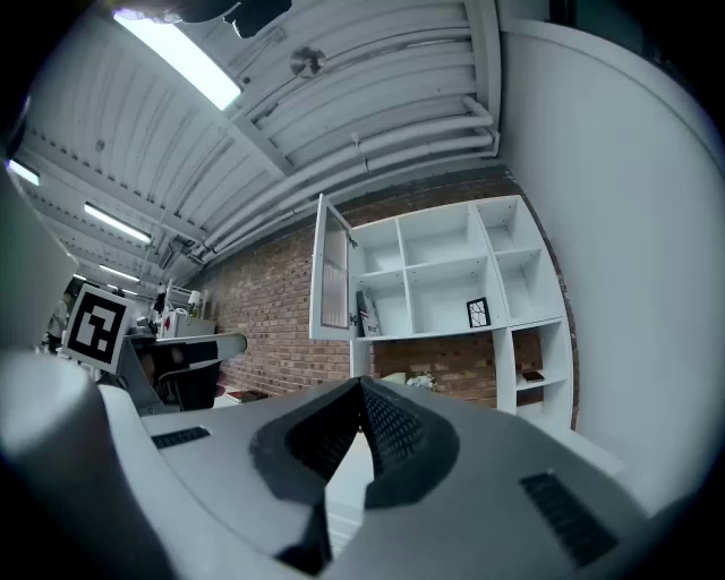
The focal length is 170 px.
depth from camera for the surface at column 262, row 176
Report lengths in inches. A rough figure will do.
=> Looks like 56 in.
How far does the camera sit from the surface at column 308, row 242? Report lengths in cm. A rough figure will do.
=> The surface at column 308, row 242 sits about 151 cm away.
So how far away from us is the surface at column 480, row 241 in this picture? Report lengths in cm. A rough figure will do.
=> Roughly 73 cm.
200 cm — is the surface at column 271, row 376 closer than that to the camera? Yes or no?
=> yes
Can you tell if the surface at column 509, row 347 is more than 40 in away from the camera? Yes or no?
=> no
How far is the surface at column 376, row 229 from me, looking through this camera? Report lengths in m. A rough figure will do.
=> The surface at column 376, row 229 sits about 0.96 m away.
